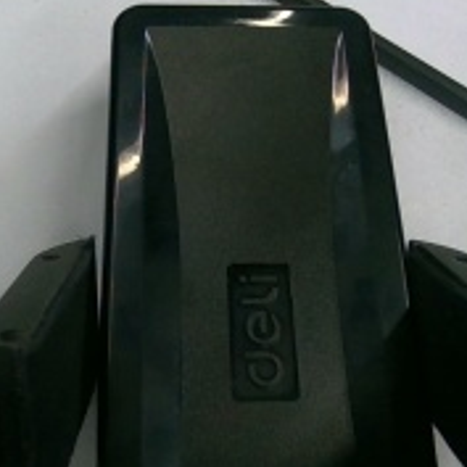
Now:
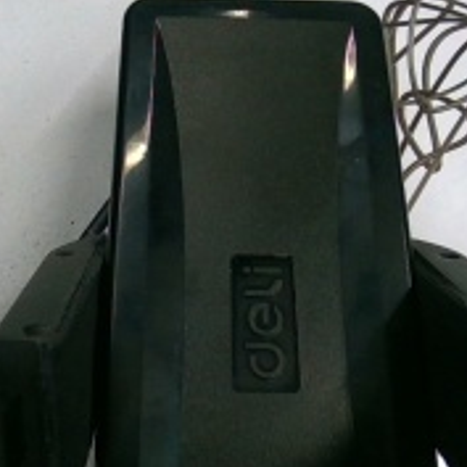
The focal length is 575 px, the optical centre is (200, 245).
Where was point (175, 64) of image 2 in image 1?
moved
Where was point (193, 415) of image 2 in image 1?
moved
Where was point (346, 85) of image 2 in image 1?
moved
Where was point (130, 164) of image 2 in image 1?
moved
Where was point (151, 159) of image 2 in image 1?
moved
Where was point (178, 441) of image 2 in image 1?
moved
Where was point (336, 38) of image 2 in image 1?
moved
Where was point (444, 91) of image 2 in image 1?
out of view
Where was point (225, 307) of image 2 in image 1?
moved
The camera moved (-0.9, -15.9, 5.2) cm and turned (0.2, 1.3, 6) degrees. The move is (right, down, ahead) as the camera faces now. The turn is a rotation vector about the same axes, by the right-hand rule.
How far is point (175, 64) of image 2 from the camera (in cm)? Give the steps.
In image 1: it moved, so can't triangulate
Depth by eye ≈ 9.5 cm
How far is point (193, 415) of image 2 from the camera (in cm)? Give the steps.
In image 1: it moved, so can't triangulate
Depth by eye ≈ 7.6 cm
